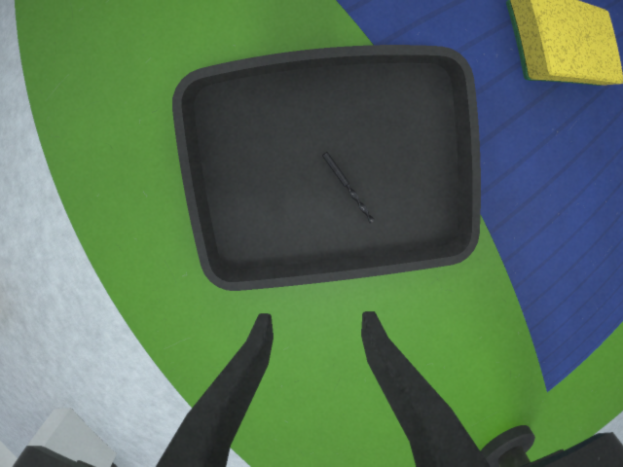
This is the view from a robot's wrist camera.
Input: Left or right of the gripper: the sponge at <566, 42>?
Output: Right.
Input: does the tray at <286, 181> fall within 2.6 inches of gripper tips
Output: No.
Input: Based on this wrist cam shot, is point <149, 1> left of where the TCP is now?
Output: Yes.
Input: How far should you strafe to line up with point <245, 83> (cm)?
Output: 4.6 centimetres left.
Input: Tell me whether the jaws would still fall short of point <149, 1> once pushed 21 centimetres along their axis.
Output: No.
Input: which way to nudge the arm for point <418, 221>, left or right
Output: Right.
